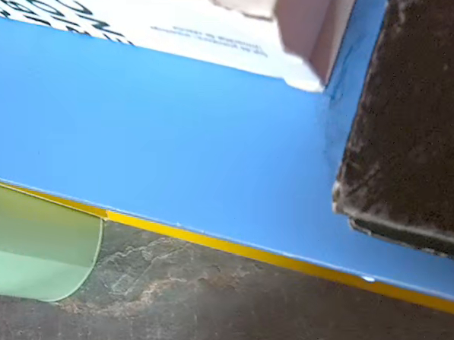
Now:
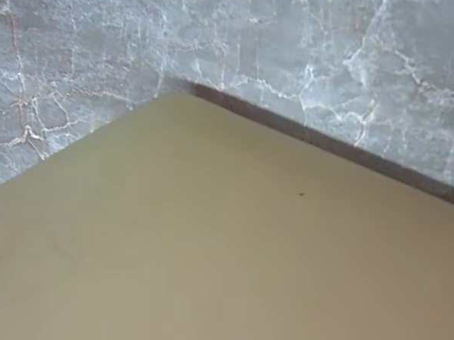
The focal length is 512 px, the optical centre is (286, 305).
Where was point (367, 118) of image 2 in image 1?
out of view
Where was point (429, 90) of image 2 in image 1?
out of view
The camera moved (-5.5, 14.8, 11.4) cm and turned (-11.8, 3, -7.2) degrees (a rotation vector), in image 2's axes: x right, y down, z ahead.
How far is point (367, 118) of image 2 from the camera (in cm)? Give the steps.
In image 1: out of view, so can't triangulate
Estimated depth ≈ 21.9 cm
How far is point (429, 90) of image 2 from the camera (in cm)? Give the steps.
In image 1: out of view, so can't triangulate
Estimated depth ≈ 20.9 cm
